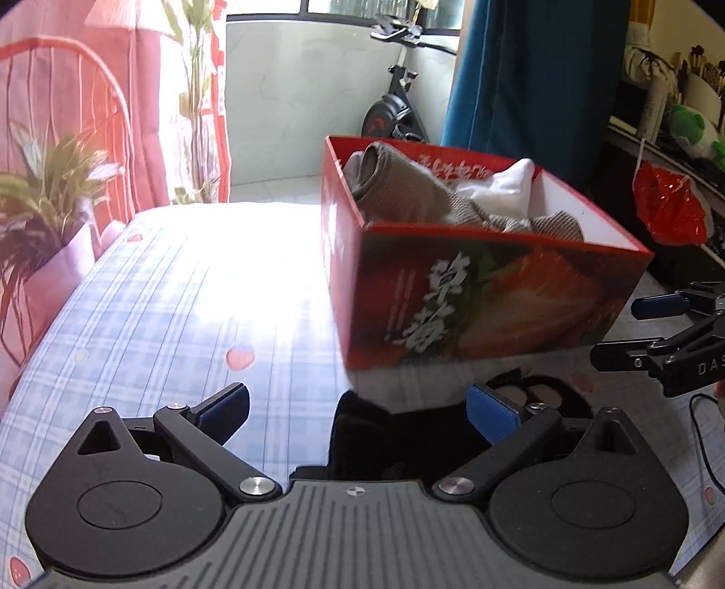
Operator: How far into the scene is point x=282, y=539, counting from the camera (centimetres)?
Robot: 4.5 centimetres
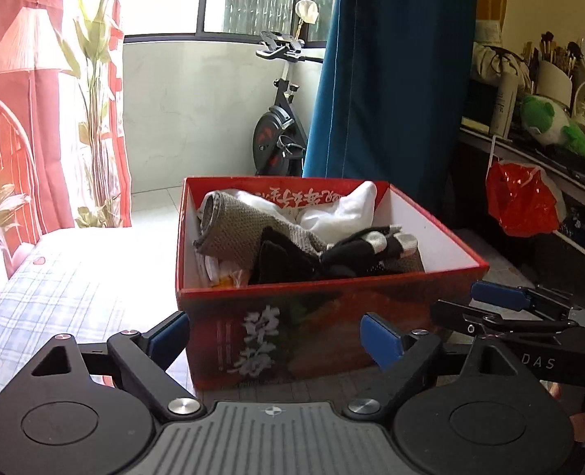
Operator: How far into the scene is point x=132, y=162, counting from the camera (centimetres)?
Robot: 174.4 centimetres
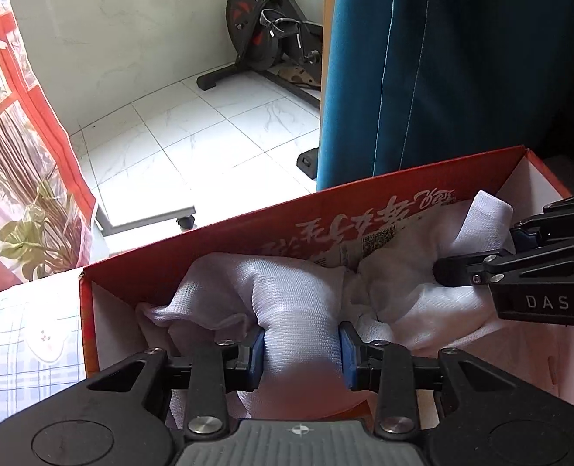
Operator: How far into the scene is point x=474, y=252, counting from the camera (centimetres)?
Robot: 16.4 centimetres
